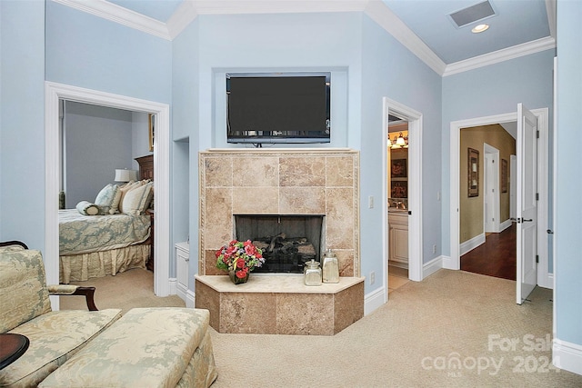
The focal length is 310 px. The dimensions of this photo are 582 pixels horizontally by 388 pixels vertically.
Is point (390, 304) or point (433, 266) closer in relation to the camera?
point (390, 304)

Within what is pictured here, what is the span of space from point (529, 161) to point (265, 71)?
282 cm

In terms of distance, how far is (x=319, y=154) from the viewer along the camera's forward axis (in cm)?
275

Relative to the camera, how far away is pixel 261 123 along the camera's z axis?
283 centimetres

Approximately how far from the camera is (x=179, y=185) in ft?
11.0

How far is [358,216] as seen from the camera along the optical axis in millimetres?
2781

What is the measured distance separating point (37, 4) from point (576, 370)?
442 centimetres

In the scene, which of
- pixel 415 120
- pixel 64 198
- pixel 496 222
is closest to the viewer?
pixel 415 120

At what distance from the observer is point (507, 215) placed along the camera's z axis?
8.72m

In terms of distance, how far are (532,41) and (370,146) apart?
2477 millimetres

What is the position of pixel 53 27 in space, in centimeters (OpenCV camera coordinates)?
(-201, -141, 261)

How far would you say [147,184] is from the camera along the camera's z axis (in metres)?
4.53

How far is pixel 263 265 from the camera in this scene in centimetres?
289

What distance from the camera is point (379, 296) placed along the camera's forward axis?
3031 millimetres

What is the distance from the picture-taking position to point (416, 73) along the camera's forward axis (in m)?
3.69

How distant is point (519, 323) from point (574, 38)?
2.22 m

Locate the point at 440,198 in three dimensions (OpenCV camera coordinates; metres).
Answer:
(2.08, 0.06, 4.28)

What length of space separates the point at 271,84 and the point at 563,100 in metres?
2.15

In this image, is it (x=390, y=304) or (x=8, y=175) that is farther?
(x=390, y=304)

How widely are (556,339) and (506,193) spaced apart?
25.8ft

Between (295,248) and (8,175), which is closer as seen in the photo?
(8,175)

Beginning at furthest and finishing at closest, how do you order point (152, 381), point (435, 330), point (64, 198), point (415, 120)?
point (64, 198) > point (415, 120) > point (435, 330) > point (152, 381)

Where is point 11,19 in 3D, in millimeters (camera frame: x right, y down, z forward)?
(-1934, -1207, 2127)
